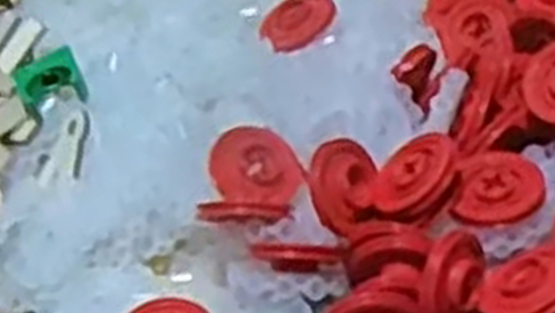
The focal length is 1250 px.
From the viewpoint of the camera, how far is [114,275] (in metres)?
0.43

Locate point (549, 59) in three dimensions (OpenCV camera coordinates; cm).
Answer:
(9.4, -3.4, 43.6)

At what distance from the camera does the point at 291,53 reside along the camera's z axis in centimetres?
48.1

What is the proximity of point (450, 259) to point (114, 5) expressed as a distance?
0.687 ft

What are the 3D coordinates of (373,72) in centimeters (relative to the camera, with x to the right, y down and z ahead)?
(3.6, -3.1, 46.3)

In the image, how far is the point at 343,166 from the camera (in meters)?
0.41

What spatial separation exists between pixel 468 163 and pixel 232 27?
5.10 inches

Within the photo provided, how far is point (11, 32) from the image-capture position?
0.50 meters

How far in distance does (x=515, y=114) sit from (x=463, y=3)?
78mm

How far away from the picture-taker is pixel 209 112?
0.45m

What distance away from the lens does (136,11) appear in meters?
0.52

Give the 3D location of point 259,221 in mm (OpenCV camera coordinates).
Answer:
(-6, 21, 406)

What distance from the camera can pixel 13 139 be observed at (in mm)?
463

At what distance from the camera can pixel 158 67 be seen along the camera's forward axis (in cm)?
48.1

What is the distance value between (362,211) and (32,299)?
11.5cm

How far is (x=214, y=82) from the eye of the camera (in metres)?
0.47
